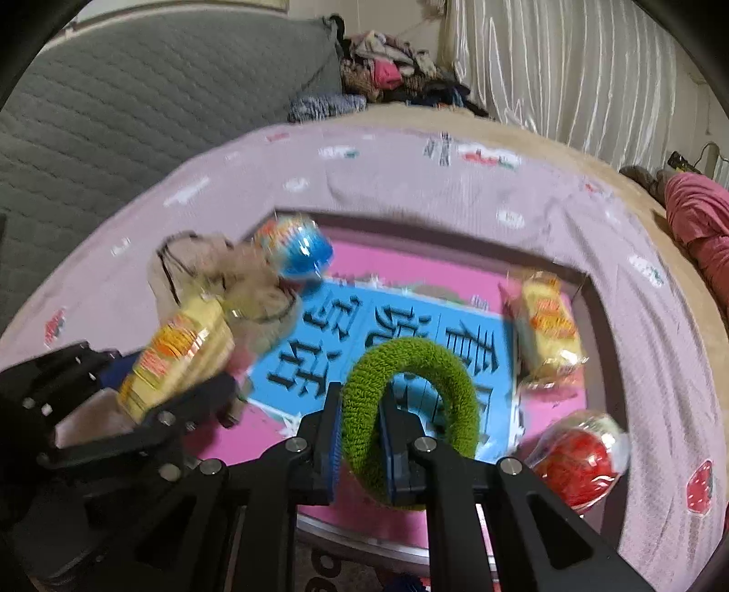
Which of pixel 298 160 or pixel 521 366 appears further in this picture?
pixel 298 160

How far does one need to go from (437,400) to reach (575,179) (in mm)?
619

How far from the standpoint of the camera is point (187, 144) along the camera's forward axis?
0.520 meters

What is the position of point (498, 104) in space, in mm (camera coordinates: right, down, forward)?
(993, -1558, 1410)

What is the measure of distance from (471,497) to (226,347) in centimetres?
12.7

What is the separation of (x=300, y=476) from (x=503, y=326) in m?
0.172

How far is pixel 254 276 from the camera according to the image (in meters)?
0.183

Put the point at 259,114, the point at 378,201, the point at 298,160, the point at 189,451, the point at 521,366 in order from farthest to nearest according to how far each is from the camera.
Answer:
the point at 259,114 → the point at 298,160 → the point at 378,201 → the point at 521,366 → the point at 189,451

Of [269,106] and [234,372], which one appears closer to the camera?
[234,372]

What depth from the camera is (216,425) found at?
0.145 meters

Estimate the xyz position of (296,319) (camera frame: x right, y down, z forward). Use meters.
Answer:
(-0.045, 0.001, 0.192)

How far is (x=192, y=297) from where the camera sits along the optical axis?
14.1 centimetres

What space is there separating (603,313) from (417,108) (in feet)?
4.372

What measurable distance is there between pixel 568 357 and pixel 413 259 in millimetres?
147

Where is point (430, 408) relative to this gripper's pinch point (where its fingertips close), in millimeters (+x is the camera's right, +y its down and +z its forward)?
(38, 15, 22)

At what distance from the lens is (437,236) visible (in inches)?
8.78

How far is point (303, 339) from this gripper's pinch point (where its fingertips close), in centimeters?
7.3

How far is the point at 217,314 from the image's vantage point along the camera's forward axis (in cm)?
13.1

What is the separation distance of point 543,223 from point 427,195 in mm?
146

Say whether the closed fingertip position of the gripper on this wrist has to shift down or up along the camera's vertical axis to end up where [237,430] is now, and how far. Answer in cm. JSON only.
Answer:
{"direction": "down", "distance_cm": 2.9}

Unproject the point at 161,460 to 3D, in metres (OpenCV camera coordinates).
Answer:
(-0.072, 0.051, 0.072)

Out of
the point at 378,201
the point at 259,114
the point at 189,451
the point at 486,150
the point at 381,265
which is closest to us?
the point at 189,451

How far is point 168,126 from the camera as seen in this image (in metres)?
0.444

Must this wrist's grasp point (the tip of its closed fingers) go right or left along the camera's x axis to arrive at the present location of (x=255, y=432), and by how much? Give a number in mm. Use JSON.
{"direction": "left", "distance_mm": 62}

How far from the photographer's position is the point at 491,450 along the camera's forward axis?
0.132 m

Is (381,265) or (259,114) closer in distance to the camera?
(381,265)

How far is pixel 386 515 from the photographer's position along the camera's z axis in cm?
11.4
